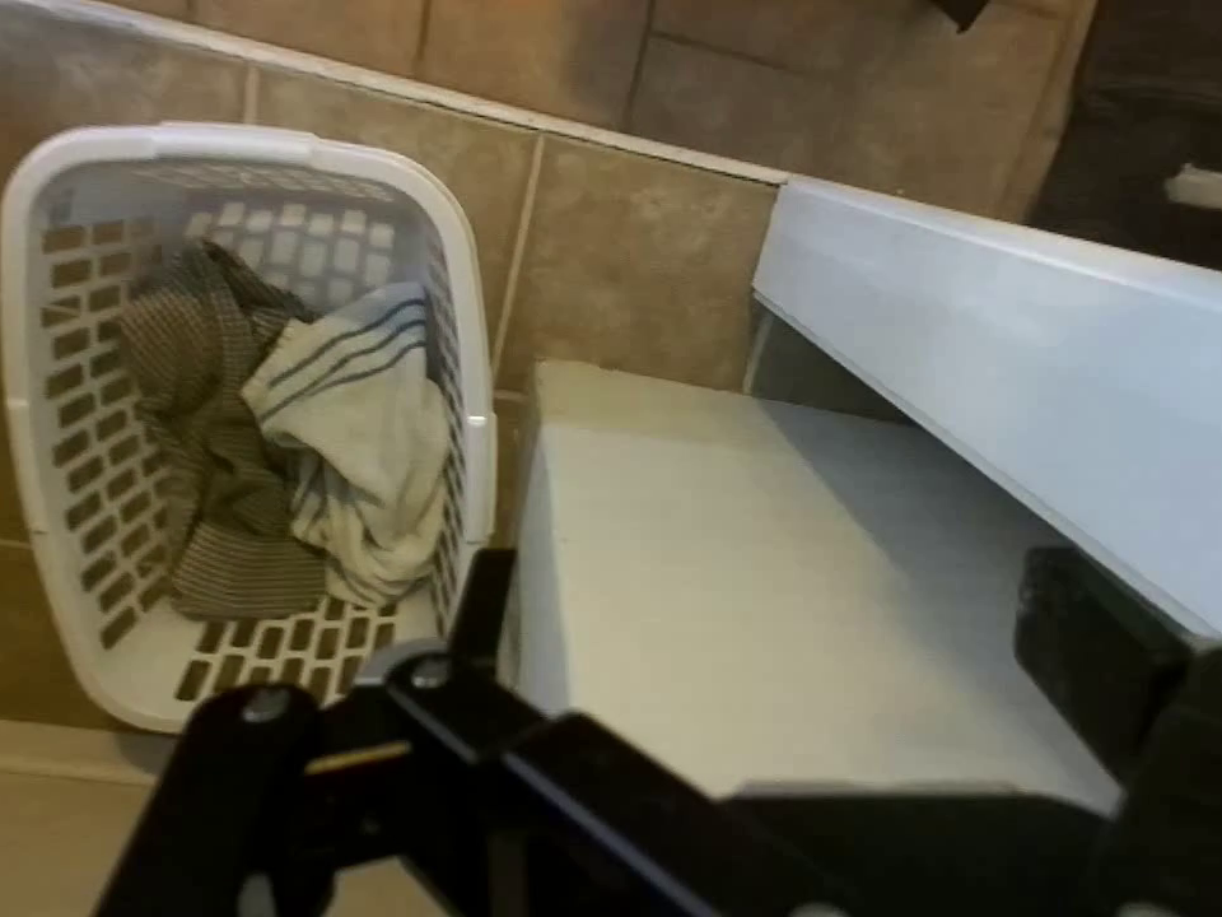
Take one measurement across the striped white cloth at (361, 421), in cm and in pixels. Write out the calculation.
Actual size: about 30.1 cm
Edge pixels: (324, 316), (418, 580)
Size in pixels = sqrt((418 - 324)^2 + (580 - 316)^2) = 280 px
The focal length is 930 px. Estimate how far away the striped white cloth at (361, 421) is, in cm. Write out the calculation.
Depth = focal length * actual size / size in pixels = 930 * 30.1 / 280 = 100.0 cm
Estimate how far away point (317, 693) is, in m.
0.990
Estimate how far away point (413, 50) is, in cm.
130.5
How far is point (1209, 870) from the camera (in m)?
0.076
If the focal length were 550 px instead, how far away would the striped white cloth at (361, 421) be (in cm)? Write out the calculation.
Depth = focal length * actual size / size in pixels = 550 * 30.1 / 280 = 59.1 cm
